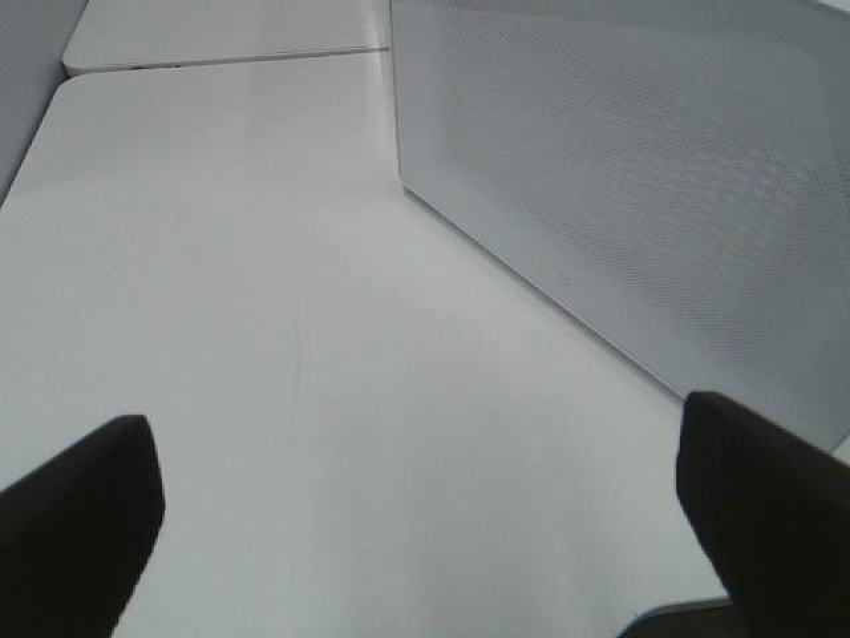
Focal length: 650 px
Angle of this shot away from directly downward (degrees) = 37
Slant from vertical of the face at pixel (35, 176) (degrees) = 90
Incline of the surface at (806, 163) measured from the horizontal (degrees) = 89
